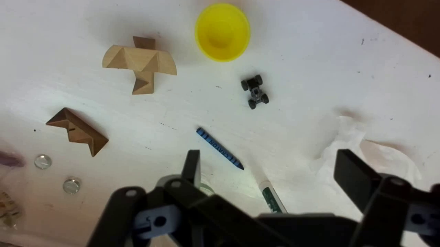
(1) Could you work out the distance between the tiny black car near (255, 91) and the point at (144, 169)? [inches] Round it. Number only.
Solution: 7
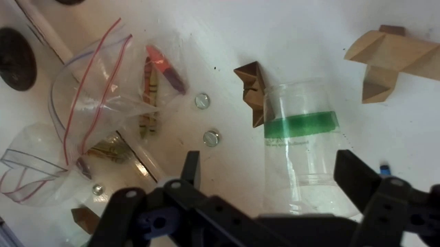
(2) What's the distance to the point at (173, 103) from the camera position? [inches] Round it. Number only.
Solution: 12
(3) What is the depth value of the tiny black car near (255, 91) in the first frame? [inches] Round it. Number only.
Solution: 12
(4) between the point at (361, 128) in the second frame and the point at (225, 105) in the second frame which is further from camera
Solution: point at (225, 105) in the second frame
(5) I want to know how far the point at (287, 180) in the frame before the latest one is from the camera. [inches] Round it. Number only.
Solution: 14
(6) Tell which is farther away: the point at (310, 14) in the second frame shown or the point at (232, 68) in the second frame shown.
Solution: point at (232, 68) in the second frame shown
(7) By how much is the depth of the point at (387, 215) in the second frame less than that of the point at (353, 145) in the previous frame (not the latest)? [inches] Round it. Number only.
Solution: 9
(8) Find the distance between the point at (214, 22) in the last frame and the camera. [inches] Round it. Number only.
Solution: 10
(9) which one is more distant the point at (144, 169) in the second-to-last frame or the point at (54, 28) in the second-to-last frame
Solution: point at (144, 169) in the second-to-last frame
